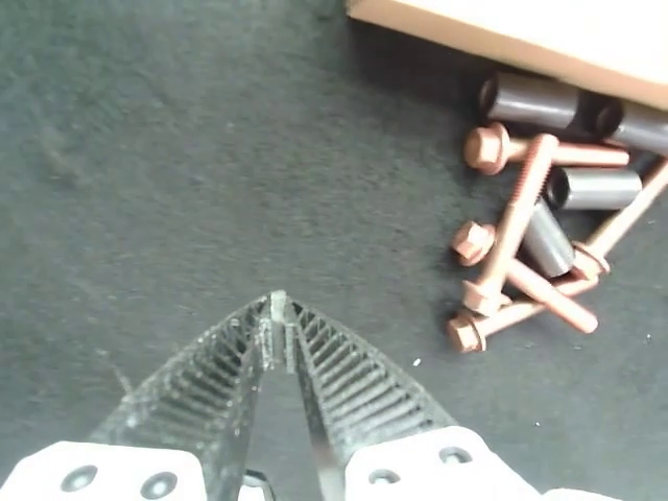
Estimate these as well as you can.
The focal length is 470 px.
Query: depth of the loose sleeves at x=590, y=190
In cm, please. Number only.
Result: 18.9
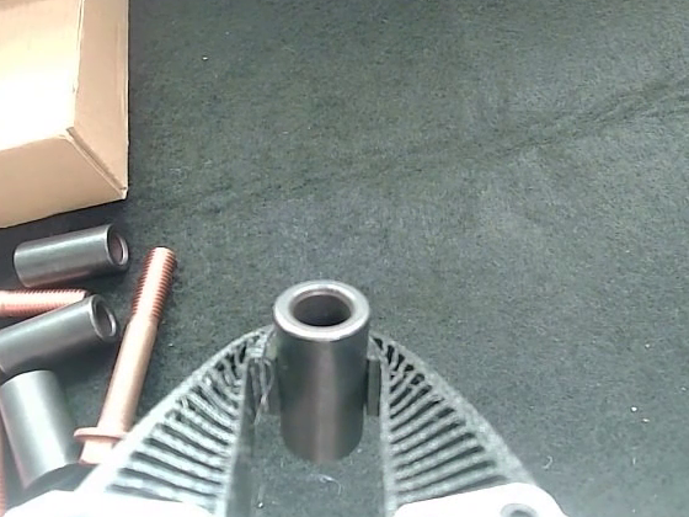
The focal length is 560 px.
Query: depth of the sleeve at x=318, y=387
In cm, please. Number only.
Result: 11.3
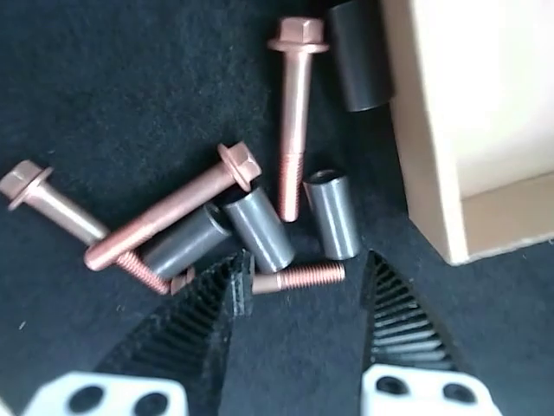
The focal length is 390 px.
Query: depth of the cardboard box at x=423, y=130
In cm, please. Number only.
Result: 13.0
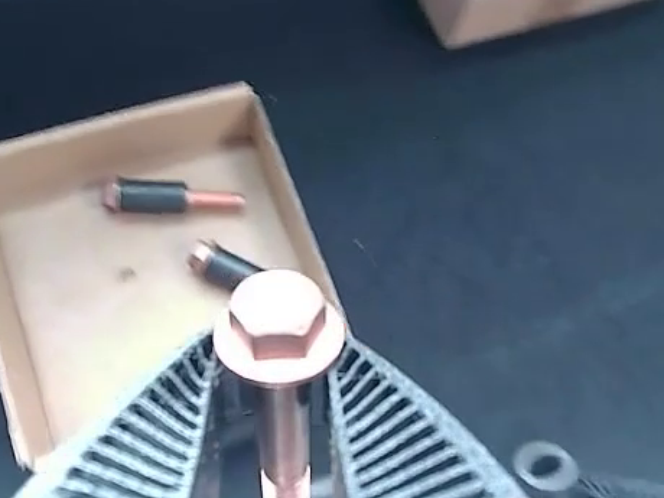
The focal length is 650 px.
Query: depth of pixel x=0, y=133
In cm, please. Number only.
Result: 38.1
